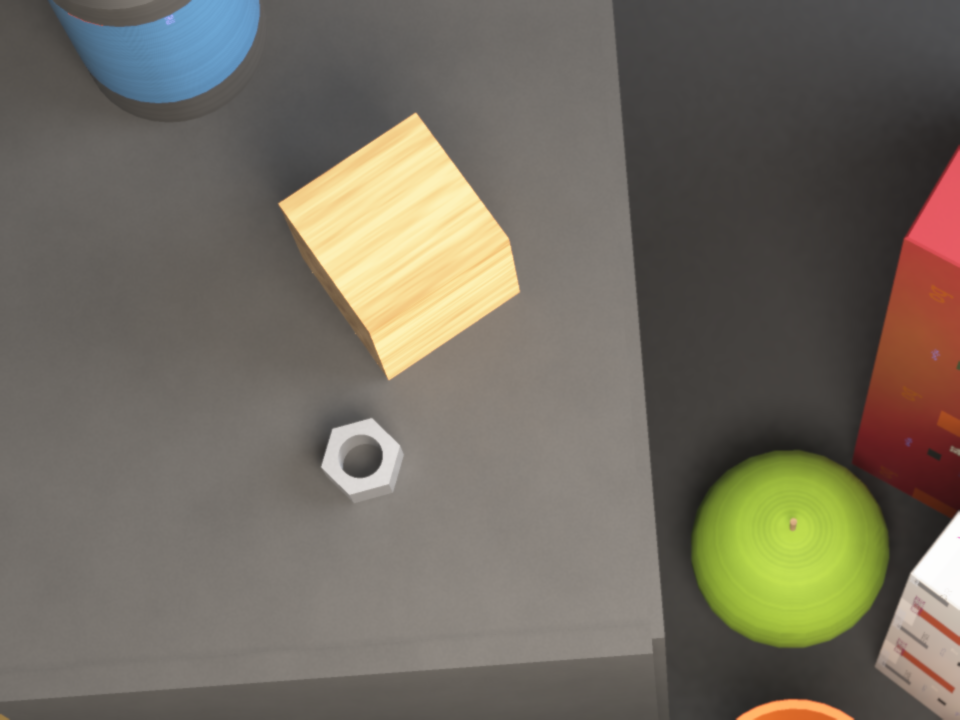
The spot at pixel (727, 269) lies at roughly 106 cm from the camera.
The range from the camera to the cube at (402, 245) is 68 cm.
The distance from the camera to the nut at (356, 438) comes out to 70 cm.
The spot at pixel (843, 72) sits 108 cm from the camera.
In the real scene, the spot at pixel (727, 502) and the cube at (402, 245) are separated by 32 cm, point to point.
